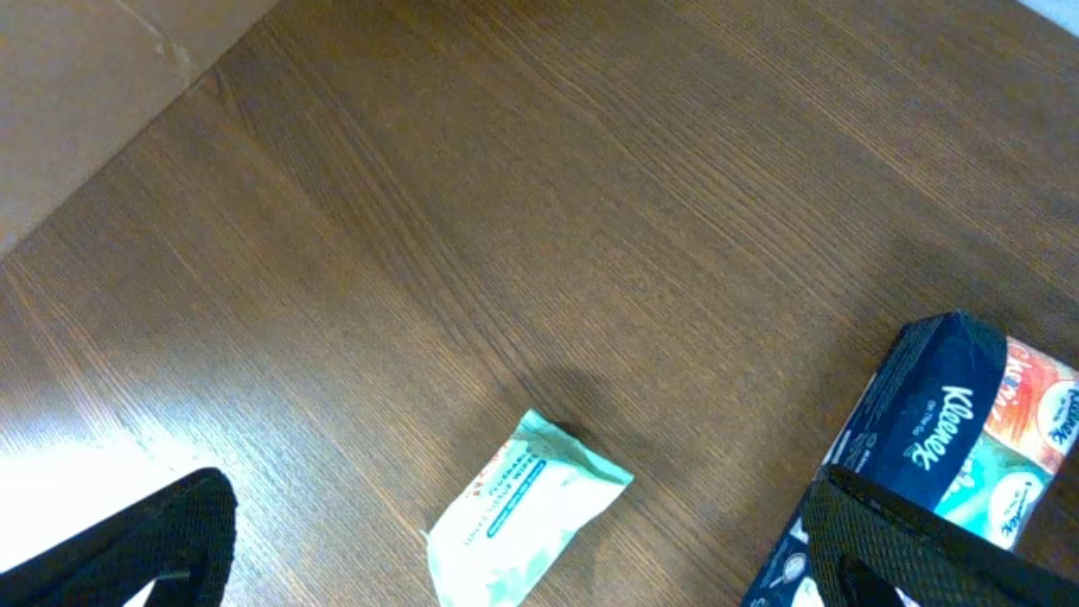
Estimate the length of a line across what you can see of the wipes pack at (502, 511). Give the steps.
True size ≈ 6.0 cm
Edge pixels: (469, 484), (555, 555)
Apparent size = √((555 − 469)² + (555 − 484)²) = 112 px
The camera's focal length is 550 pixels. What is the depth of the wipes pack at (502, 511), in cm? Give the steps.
Depth = focal length × true size ÷ apparent size = 550 × 6.0 ÷ 112 = 29.5 cm
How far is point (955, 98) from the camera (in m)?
0.353
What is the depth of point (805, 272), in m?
0.341
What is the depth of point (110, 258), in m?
0.395
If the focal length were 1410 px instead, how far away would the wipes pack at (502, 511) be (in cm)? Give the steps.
Depth = focal length × true size ÷ apparent size = 1410 × 6.0 ÷ 112 = 75.5 cm
